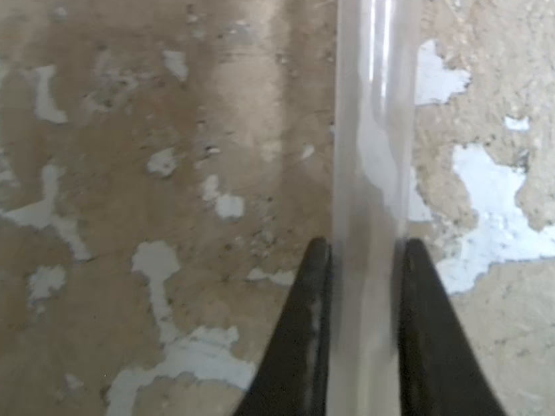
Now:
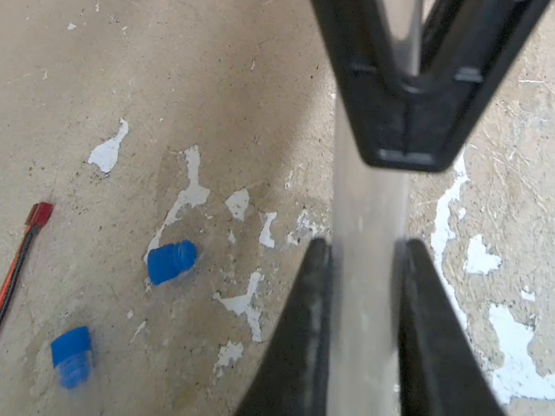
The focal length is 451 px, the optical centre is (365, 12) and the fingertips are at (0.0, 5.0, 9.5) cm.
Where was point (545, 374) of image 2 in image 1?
[543, 226]
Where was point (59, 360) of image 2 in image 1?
out of view
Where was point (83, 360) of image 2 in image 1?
out of view
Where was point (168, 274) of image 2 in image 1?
out of view
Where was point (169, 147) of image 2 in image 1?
out of view
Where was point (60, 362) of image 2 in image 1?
out of view
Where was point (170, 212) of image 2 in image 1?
out of view
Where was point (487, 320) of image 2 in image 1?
[450, 171]
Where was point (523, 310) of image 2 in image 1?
[508, 146]
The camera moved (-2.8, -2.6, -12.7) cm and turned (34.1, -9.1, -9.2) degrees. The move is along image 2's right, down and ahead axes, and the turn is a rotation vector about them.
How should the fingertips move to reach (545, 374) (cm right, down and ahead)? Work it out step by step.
Match in image 1: (543, 226)
Lens distortion: small
Corrected for the turn = (543, 226) rotated by (-34.1, 9.1, 9.2) degrees = (734, 945)
Shift in y = 945 - 374 = 571 px
Pixels from centre = 945 - 12 = 933 px
Depth = (focal length · move down - pixels from centre · move ahead) / shift = (451 · (-2.6) - 933 · (-12.7)) / 571 = (-1172.6 - (-11849.1)) / 571 = 10676.5 / 571 = 18.7 cm
Right of the camera ≈ 7.5 cm
Down from the camera ≈ 14.1 cm
Offset = (right, down, depth) - fingertips = (7.5, 14.1, 18.7) - (0.0, 5.0, 9.5) = (7.5, 9.1, 9.2) cm
Would closing now pinch that exact spot? no
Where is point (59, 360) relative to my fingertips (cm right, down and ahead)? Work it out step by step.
Match in image 1: out of view, so can't triangulate
Depth ≈ 21.3 cm
Right of the camera ≈ -14.5 cm
Down from the camera ≈ 15.5 cm
Offset = (right, down, depth) - fingertips = (-14.5, 15.5, 21.3) - (0.0, 5.0, 9.5) = (-14.5, 10.5, 11.8) cm
Would closing now pinch that exact spot? no
